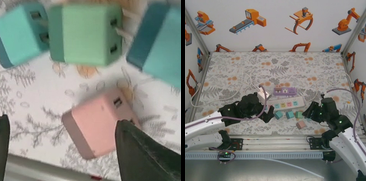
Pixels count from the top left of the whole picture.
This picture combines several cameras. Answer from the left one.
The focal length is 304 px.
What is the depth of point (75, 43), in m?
0.20
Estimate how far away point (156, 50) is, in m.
0.17
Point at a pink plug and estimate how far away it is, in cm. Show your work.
Pixel: (98, 122)
Edges: (72, 140), (131, 108)
Size in pixels = sqrt((131 - 72)^2 + (140 - 108)^2) = 67 px
Actual size ≈ 5.0 cm
Depth = focal length * actual size / size in pixels = 304 * 5.0 / 67 = 22.7 cm
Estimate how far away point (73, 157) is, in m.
0.27
